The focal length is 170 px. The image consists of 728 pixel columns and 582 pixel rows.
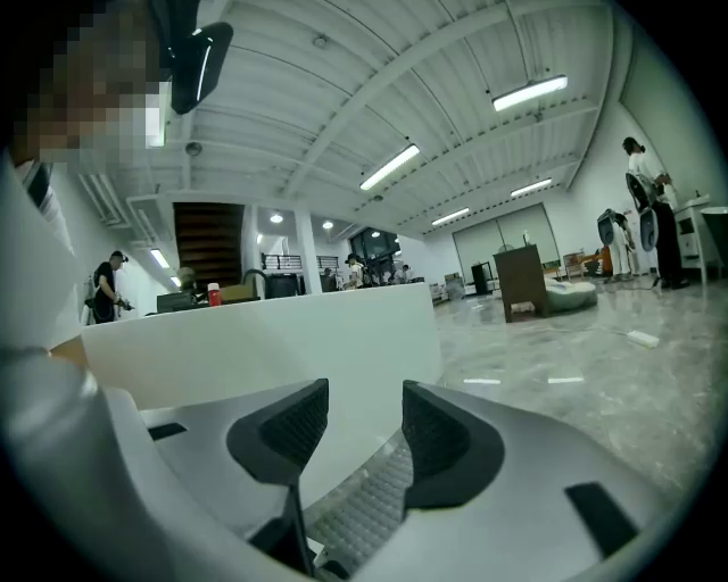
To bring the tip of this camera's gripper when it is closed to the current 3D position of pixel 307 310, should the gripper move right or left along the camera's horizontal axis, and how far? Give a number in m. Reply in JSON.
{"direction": "left", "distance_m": 0.129}

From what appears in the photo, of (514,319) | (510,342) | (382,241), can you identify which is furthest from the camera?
(382,241)

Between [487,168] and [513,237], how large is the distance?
7.644ft

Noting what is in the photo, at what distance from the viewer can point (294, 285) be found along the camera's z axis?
3049mm

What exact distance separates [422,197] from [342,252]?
300.9 cm

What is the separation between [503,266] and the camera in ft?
5.035

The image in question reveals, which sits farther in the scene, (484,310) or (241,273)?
(241,273)

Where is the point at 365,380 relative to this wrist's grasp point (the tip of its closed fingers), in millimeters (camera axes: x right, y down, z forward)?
(17, 208, 401)

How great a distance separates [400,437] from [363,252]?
5.642m

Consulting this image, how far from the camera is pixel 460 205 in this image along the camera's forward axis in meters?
4.213

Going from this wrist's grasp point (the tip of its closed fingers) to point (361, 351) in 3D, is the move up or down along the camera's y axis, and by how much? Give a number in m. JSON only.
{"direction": "down", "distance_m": 0.116}

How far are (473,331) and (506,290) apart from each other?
583 mm

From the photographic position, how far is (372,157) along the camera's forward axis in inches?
97.68

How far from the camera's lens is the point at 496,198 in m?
3.907

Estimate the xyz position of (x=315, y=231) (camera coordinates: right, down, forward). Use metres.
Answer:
(-1.471, -2.066, 5.086)

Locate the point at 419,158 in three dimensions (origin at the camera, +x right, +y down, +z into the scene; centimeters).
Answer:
(106.5, -261.3, 262.9)

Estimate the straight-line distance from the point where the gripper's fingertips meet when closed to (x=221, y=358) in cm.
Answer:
30.6

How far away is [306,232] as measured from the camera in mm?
3156

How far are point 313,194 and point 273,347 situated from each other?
12.317ft

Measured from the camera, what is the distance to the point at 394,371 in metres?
0.614

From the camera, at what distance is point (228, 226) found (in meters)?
2.828

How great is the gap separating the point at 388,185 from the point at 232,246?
143.68 inches

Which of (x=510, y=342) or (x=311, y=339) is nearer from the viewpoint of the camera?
(x=311, y=339)

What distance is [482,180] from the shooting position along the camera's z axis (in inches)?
133.50

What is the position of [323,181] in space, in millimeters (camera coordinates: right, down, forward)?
(-743, -2215, 2873)

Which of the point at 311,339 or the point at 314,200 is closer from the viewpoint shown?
the point at 311,339

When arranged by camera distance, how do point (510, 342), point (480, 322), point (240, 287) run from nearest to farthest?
point (510, 342), point (480, 322), point (240, 287)
